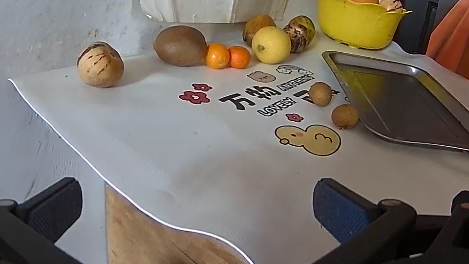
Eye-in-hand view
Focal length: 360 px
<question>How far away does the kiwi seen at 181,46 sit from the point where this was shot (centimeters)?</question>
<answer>Its depth is about 44.3 centimeters.</answer>
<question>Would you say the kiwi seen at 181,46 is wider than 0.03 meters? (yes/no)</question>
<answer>yes</answer>
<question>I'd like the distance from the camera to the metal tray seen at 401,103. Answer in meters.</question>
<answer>I'd say 0.447 meters.</answer>
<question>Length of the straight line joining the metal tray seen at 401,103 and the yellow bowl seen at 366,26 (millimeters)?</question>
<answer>247 millimeters</answer>
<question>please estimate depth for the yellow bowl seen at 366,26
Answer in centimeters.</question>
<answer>I'd estimate 64.3 centimeters.</answer>
